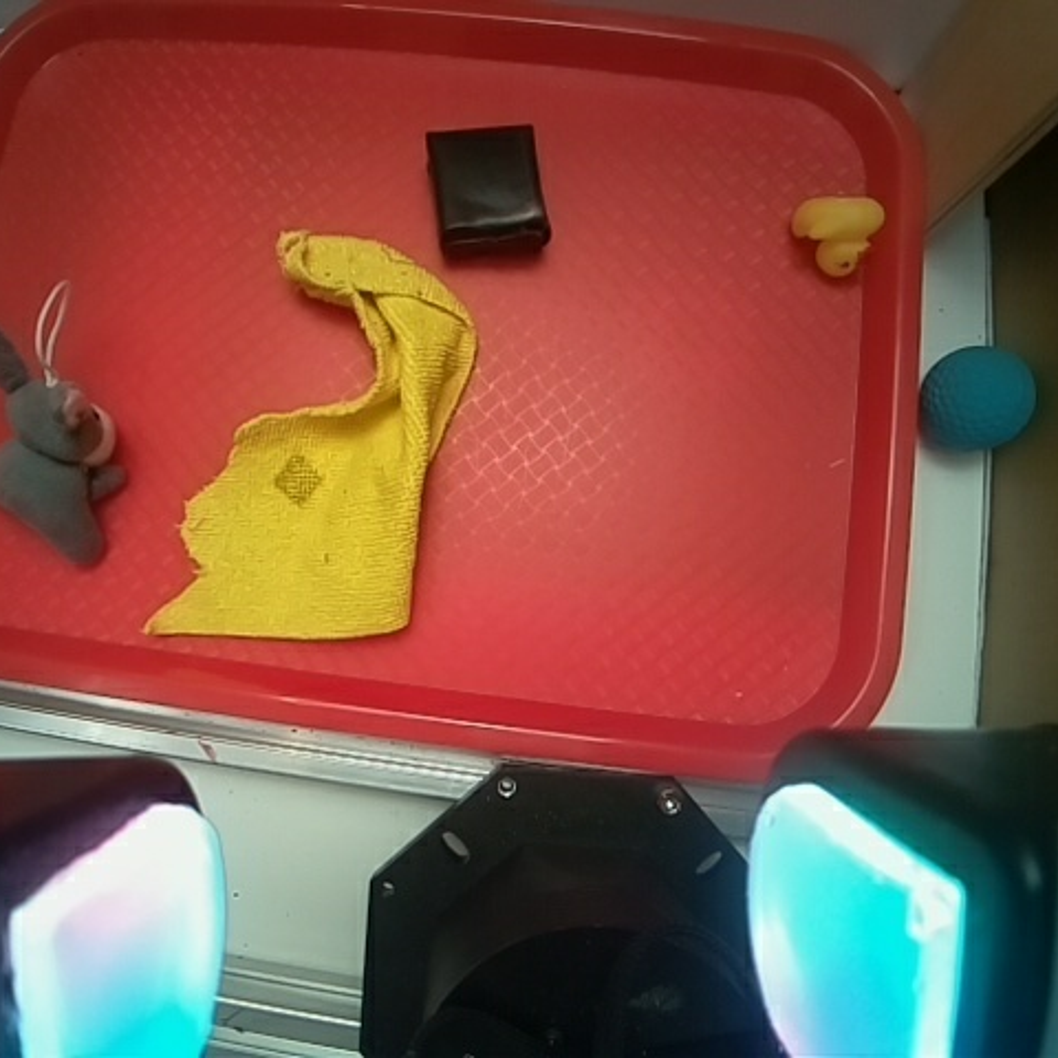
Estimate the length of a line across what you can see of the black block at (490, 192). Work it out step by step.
True size ≈ 4.1 cm
Edge pixels: (435, 200), (540, 185)
Size in the image = √((540 - 435)² + (200 - 185)²) = 106 px
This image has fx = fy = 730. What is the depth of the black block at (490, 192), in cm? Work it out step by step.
Depth = focal length · true size / size in the image = 730 · 4.1 / 106 = 28.2 cm
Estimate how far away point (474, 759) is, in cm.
26.3
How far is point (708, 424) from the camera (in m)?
0.28
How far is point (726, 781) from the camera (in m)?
0.26
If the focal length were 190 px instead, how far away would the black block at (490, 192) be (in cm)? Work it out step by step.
Depth = focal length · true size / size in the image = 190 · 4.1 / 106 = 7.3 cm
